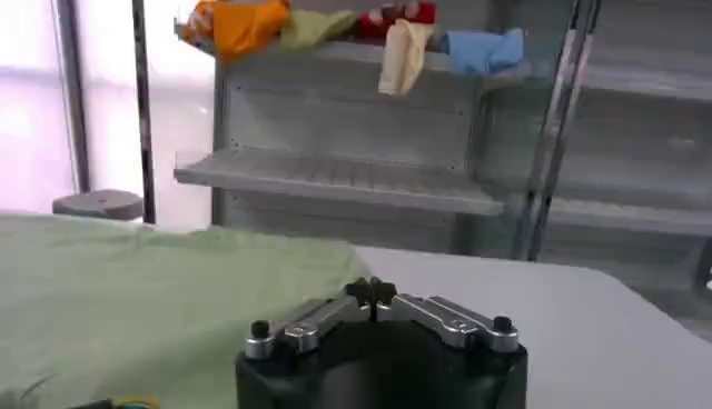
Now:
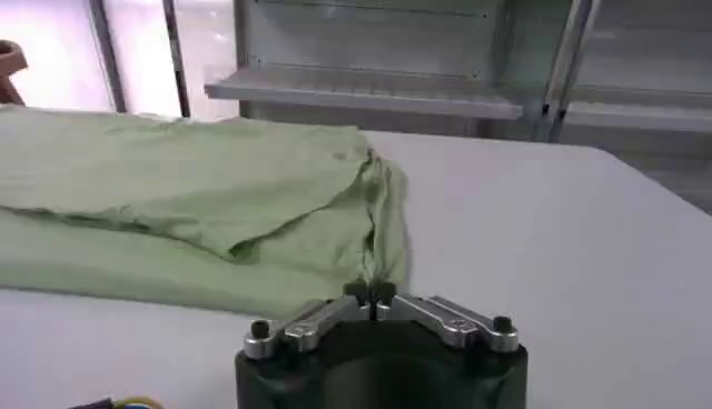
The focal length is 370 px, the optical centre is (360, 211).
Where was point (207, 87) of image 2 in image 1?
[177, 172]
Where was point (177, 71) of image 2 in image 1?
[145, 151]
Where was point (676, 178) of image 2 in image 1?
[654, 272]
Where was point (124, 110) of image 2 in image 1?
[87, 188]
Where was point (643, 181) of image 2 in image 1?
[669, 320]
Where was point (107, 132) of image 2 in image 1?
[27, 246]
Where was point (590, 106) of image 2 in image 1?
[569, 203]
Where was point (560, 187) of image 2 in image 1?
[581, 333]
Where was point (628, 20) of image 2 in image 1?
[593, 124]
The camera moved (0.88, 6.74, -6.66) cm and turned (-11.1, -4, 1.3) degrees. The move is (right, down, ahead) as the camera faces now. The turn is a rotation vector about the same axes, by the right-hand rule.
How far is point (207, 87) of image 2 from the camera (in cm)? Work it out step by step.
In image 1: (177, 172)
Lens distortion: small
Corrected for the turn = (177, 172) rotated by (11.1, 4, -1.3) degrees = (200, 104)
Shift in y = 104 - 87 = 17 px
Pixels from centre = 104 - 211 = -107 px
Depth = (focal length * move down - pixels from centre * move ahead) / shift = (370 * 6.74 - (-107) * (-6.66)) / 17 = (2493.8 - 712.62) / 17 = 1781.18 / 17 = 104.8 cm
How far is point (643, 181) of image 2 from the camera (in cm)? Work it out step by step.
In image 1: (669, 320)
Lens distortion: small
Corrected for the turn = (669, 320) rotated by (11.1, 4, -1.3) degrees = (705, 242)
Shift in x = 705 - 643 = 62 px
Pixels from centre = 705 - 360 = 345 px
Depth = (focal length * move right - pixels from centre * move ahead) / shift = (370 * 0.88 - 345 * (-6.66)) / 62 = (325.6 - (-2297.7)) / 62 = 2623.3 / 62 = 42.3 cm
